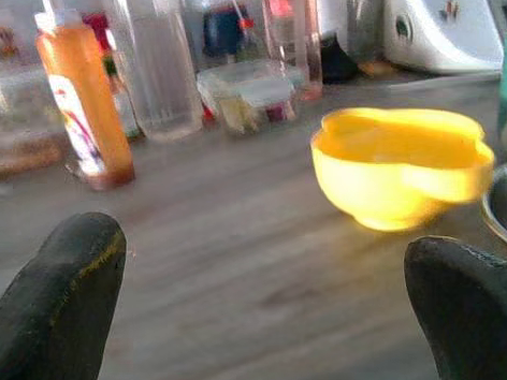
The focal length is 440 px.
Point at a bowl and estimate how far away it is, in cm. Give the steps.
Position in the image: (394, 166)
Endpoints: (315, 169), (492, 169)
Size in the image = 492 - 315 = 177 px
True size: about 10.8 cm
Distance = focal length * true size / size in the image = 440 * 10.8 / 177 = 26.8 cm
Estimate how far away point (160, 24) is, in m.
0.509
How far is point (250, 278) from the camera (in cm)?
27.1
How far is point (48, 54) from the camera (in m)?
0.384
